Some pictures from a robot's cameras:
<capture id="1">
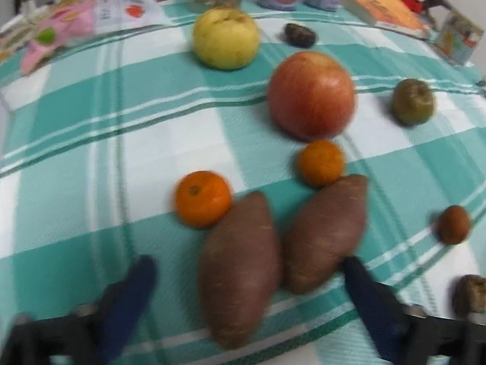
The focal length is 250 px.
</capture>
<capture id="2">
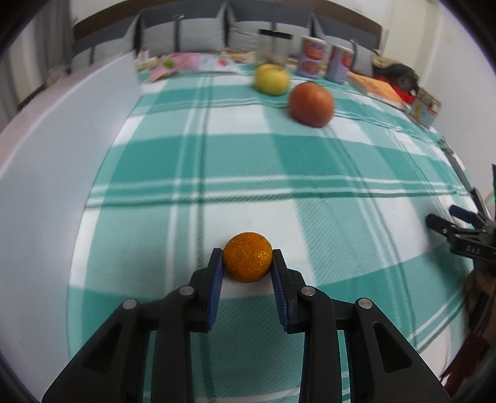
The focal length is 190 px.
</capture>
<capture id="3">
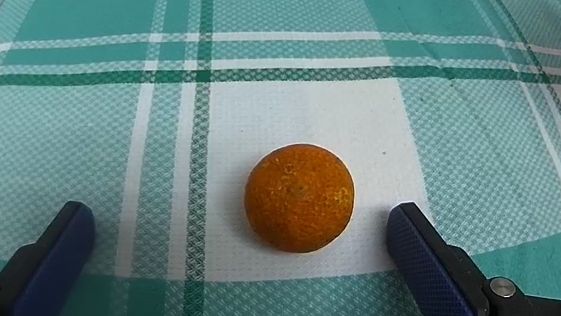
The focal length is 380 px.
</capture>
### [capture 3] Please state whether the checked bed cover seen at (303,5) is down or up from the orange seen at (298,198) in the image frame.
Up.

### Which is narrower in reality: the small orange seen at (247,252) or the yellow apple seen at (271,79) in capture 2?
The small orange.

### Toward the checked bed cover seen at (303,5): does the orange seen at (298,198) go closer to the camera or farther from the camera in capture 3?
Farther.

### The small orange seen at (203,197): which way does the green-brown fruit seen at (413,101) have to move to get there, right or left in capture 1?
Left.

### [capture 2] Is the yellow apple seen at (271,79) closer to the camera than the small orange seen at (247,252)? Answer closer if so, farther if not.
Farther.

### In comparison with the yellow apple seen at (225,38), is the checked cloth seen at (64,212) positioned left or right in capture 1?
Left.

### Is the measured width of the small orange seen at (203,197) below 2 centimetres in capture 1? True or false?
False.

